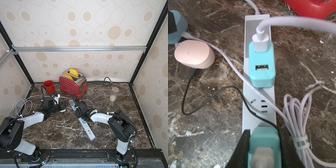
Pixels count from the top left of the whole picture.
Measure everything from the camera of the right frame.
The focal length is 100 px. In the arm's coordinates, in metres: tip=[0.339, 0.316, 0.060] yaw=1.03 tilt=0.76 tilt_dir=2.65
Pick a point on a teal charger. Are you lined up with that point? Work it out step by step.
Teal charger: at (263, 143)
Going straight down, the gripper lands at: (265, 134)
Offset right in the picture ≈ -0.001 m
Offset up in the picture ≈ -0.004 m
Picture right, in the arm's axes = (cos(yaw), sin(yaw)) = (cos(1.03), sin(1.03)) = (0.515, 0.857)
Picture up, in the arm's axes = (-sin(yaw), cos(yaw)) = (-0.857, 0.515)
Move = offset right × picture right + offset up × picture up = -0.001 × (0.515, 0.857) + (-0.004) × (-0.857, 0.515) = (0.003, -0.003) m
Target = tip + move = (0.339, 0.316) + (0.003, -0.003) = (0.342, 0.313) m
Length of the move = √(0.003² + (-0.003)²) = 0.004 m
Lined up (within 0.02 m)? 0.004 < 0.02, so yes
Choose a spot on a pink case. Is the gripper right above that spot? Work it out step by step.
Pink case: at (193, 55)
Going straight down, the gripper lands at: (265, 134)
Offset right in the picture ≈ -0.116 m
Offset up in the picture ≈ 0.097 m
Picture right, in the arm's axes = (cos(yaw), sin(yaw)) = (cos(1.03), sin(1.03)) = (0.515, 0.857)
Picture up, in the arm's axes = (-sin(yaw), cos(yaw)) = (-0.857, 0.515)
Move = offset right × picture right + offset up × picture up = -0.116 × (0.515, 0.857) + 0.097 × (-0.857, 0.515) = (-0.143, -0.049) m
Target = tip + move = (0.339, 0.316) + (-0.143, -0.049) = (0.196, 0.267) m
Length of the move = √((-0.143)² + (-0.049)²) = 0.151 m
Lined up (within 0.02 m)? 0.151 ≥ 0.02, so no
